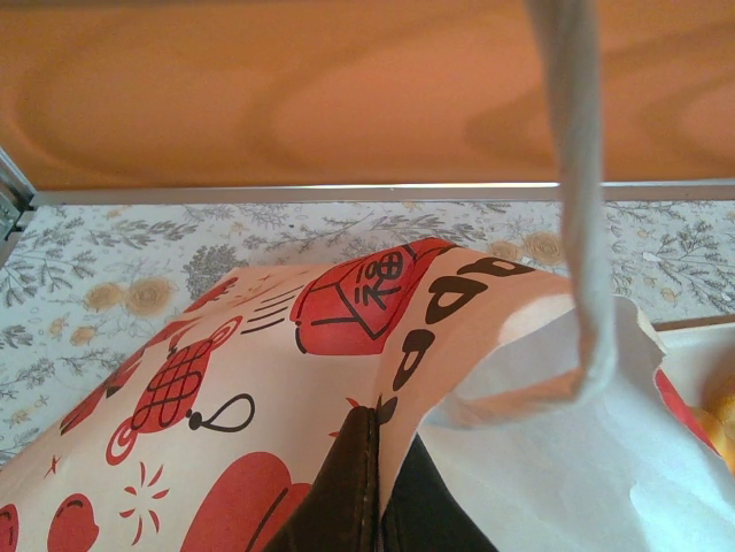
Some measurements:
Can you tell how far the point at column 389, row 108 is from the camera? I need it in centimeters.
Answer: That's 41.9 centimeters.
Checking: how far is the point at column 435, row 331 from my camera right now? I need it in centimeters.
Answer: 11.1 centimeters or so.
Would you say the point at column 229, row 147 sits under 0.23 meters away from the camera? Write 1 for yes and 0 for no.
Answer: 0
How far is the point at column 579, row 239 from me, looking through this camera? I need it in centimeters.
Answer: It's 41.5 centimeters away.
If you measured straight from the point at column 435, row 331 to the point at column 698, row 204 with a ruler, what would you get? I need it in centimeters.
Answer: Around 45.9 centimeters.
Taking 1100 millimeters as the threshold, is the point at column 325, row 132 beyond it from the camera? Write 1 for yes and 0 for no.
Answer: 0
